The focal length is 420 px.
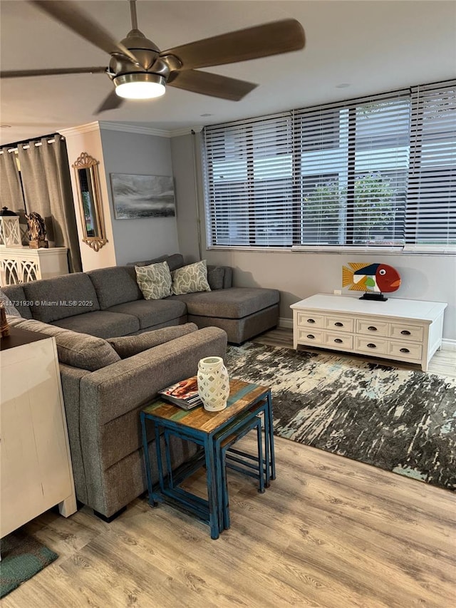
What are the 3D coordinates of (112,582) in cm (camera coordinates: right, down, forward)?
(-46, 111, 167)

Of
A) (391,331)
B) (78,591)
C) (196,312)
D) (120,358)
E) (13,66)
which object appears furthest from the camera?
(196,312)

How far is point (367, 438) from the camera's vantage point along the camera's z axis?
2.62m

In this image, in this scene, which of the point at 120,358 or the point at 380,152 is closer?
the point at 120,358

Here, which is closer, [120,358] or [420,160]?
[120,358]

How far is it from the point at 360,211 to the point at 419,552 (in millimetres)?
3339

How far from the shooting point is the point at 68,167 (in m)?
5.32

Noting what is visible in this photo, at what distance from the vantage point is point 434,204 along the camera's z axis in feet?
13.0

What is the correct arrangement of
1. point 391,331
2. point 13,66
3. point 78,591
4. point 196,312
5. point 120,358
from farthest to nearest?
point 196,312
point 391,331
point 13,66
point 120,358
point 78,591

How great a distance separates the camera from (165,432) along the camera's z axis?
1970mm

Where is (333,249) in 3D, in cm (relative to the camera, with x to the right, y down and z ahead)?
(116, -60, 460)

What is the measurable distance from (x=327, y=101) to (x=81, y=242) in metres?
3.36

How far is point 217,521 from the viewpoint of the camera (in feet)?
6.13

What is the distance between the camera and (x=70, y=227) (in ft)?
17.9

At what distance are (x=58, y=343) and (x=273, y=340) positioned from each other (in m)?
2.88

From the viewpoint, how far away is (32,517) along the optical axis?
74.5 inches

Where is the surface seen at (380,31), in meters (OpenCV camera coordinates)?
(0.92, -1.65, 2.52)

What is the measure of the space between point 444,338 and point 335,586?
3.09 meters

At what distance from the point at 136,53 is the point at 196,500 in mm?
2065

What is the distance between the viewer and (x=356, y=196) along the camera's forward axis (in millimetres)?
4359

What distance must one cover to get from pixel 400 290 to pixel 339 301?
64 centimetres

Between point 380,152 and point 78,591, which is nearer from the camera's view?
point 78,591

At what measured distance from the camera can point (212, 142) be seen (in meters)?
5.30
